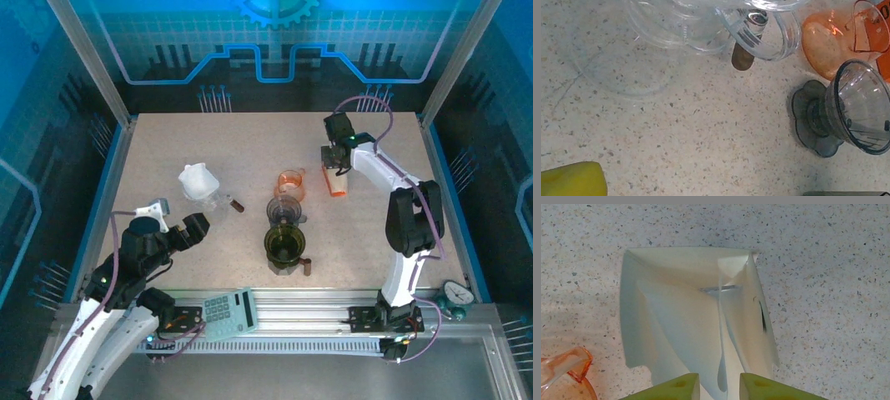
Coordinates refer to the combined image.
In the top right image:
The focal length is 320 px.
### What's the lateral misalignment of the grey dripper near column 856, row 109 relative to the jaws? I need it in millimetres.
Looks like 117 mm right.

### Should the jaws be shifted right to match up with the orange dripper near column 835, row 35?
yes

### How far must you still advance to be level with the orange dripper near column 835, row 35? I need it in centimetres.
Roughly 39.3 cm.

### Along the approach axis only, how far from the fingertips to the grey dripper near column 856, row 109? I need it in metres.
Approximately 0.263 m.

